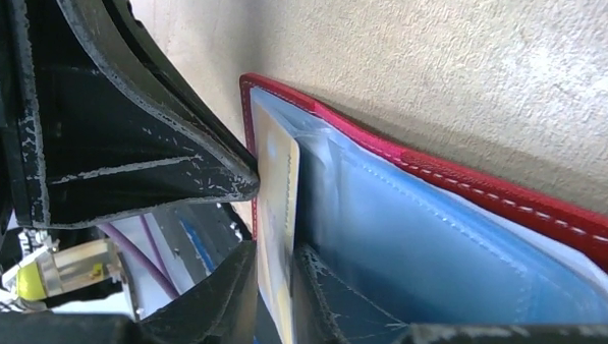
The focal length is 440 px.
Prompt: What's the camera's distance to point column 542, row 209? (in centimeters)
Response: It's 8.0 centimetres away.

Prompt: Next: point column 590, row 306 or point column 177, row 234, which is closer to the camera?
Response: Pretty sure it's point column 590, row 306.

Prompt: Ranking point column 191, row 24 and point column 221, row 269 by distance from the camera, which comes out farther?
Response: Point column 191, row 24, I'd say.

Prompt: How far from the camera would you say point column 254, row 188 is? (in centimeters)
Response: About 17.8 centimetres from the camera.

